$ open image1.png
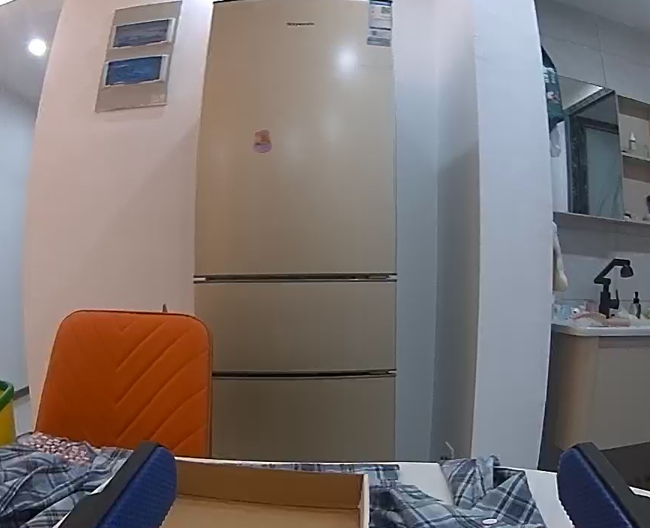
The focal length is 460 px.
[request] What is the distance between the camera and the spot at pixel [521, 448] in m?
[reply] 1.23 m
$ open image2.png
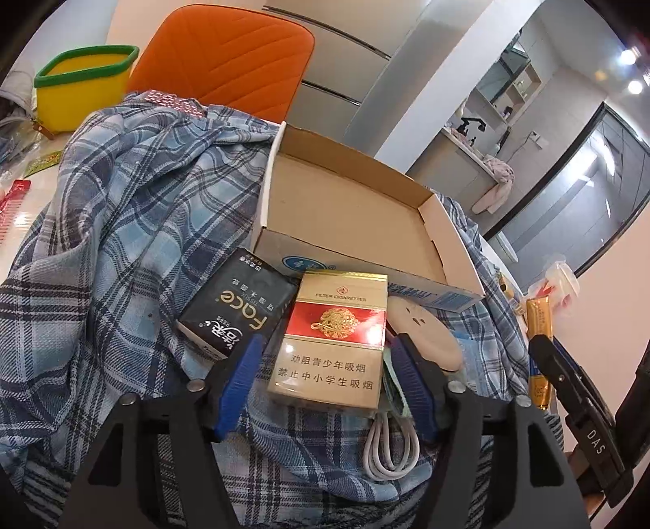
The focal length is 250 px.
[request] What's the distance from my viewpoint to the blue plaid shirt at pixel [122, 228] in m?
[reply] 0.13 m
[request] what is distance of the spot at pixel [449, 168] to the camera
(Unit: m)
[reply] 1.26 m
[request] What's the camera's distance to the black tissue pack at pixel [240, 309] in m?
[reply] 0.13 m
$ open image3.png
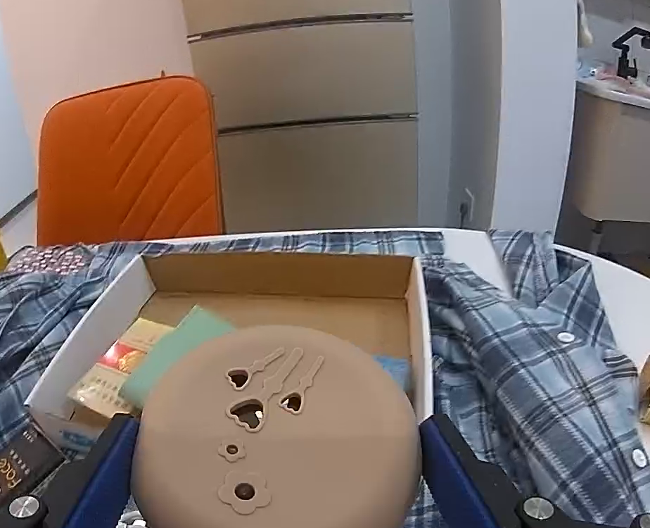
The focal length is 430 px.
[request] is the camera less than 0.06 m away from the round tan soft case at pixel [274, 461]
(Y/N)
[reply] N
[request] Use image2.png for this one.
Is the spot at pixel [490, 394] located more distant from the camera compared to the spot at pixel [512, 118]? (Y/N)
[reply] N
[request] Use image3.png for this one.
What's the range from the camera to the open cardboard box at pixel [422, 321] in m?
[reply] 0.26 m
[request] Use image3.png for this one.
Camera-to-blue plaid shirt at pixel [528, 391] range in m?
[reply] 0.22 m
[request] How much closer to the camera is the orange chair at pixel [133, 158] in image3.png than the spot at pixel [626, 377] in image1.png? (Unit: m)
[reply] 0.68 m
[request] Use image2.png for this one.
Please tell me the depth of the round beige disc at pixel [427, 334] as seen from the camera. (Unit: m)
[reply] 0.17 m
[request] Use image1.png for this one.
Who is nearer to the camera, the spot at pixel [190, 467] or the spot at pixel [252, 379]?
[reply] the spot at pixel [190, 467]
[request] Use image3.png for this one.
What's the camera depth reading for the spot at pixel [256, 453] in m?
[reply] 0.10 m
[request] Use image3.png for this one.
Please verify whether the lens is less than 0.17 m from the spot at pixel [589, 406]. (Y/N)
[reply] N
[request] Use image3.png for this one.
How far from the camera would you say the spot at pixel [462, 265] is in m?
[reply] 0.39 m
